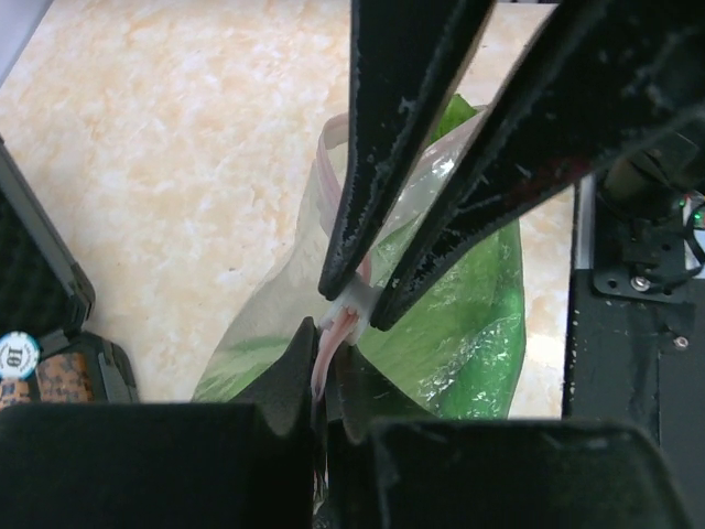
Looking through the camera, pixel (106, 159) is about 53.0 centimeters away.
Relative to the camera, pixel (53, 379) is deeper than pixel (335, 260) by 24.7 centimeters.
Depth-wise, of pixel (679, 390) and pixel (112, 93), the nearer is pixel (679, 390).
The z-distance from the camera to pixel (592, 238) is 42.7 centimeters.
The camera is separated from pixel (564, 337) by 40.3 centimeters.
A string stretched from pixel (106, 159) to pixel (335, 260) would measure 51.9 centimeters.
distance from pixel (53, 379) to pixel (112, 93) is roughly 37.7 centimeters
